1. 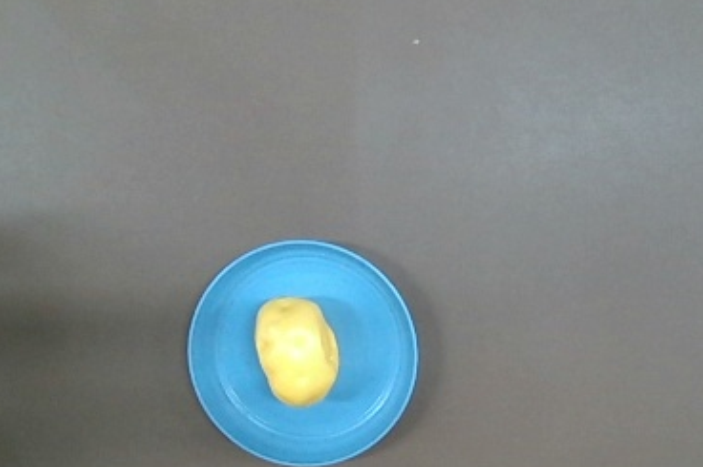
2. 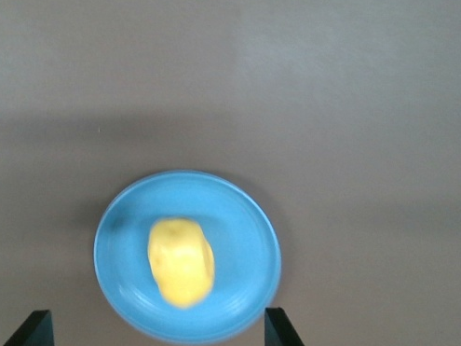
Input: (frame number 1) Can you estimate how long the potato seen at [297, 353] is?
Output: 9.2 cm
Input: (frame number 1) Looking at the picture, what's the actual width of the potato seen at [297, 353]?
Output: 6.4 cm
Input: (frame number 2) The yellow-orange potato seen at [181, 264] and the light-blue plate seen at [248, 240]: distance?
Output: 7.8 cm
